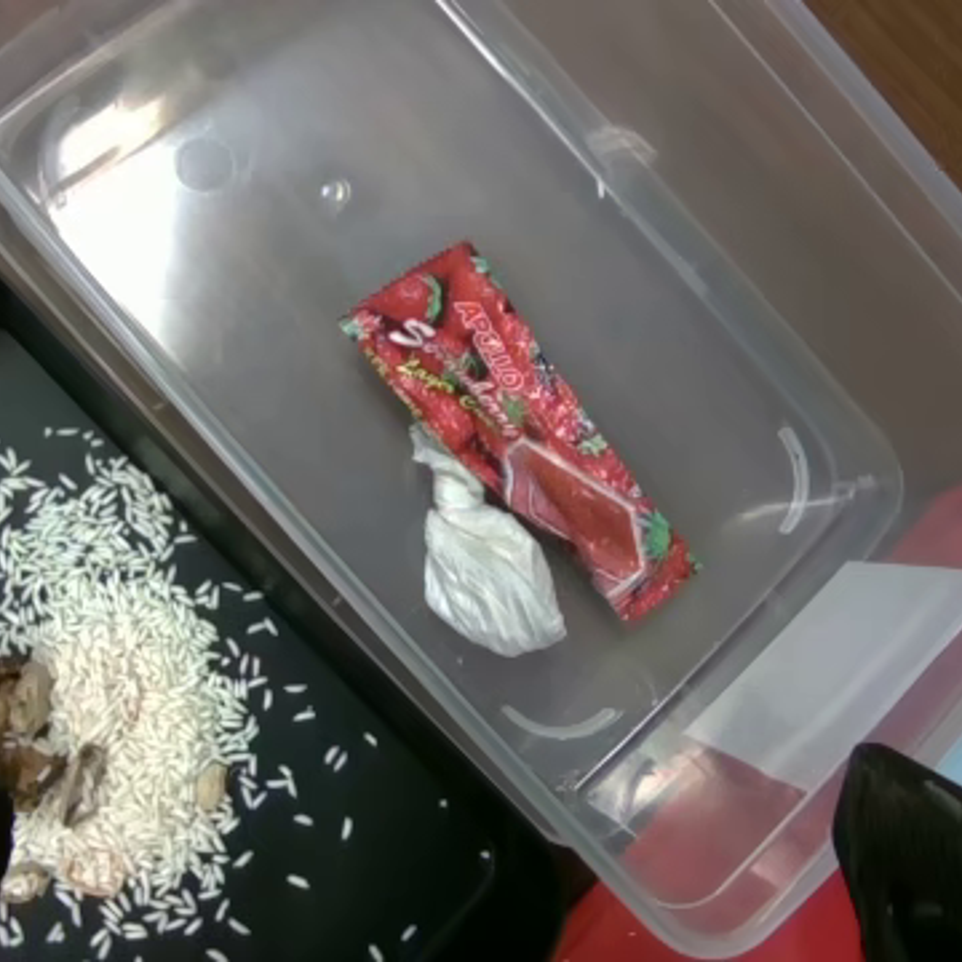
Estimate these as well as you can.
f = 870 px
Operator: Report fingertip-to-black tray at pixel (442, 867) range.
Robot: 0.205 meters
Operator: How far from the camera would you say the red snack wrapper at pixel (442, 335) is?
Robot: 0.282 meters
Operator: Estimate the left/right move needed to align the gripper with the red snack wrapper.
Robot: right: 0.006 meters
